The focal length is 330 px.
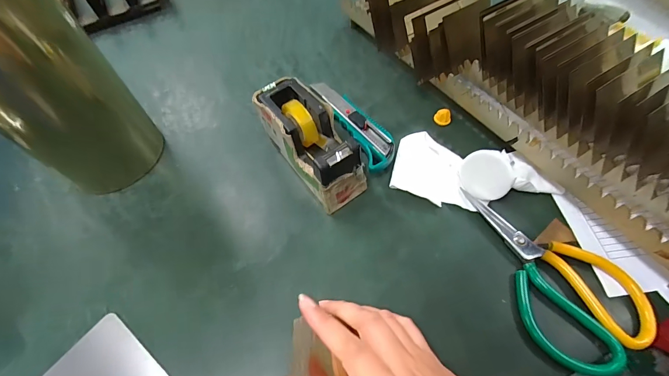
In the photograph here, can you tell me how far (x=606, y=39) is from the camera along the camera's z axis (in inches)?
13.38

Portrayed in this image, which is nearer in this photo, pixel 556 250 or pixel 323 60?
pixel 556 250

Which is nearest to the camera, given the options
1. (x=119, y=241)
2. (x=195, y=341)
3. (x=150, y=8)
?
(x=195, y=341)

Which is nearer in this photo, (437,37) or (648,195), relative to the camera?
(648,195)

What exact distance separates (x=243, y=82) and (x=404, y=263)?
337 millimetres

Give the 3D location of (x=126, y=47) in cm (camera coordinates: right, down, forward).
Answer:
(-33.5, -22.8, 52.9)

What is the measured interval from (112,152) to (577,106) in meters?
0.49

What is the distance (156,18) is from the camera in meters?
0.58

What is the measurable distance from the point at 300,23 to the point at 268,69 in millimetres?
112

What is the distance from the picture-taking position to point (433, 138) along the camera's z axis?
39.7 centimetres

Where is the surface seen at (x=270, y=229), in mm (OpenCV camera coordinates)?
(-69, 44, 351)

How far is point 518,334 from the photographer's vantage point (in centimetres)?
28.8

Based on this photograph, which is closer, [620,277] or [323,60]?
[620,277]

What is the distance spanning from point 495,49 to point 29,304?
53.9 cm

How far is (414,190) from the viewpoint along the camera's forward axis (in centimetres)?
36.0

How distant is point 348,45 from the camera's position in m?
0.51

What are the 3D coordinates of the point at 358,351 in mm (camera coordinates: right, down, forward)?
(15, 104, 209)

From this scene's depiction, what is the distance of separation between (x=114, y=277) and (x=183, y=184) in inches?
4.62

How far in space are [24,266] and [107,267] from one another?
9.2cm

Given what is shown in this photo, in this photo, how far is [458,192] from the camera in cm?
35.9

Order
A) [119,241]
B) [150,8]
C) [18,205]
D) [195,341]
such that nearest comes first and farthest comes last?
1. [195,341]
2. [119,241]
3. [18,205]
4. [150,8]

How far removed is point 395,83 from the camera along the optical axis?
46.1 cm

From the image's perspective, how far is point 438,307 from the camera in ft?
0.99
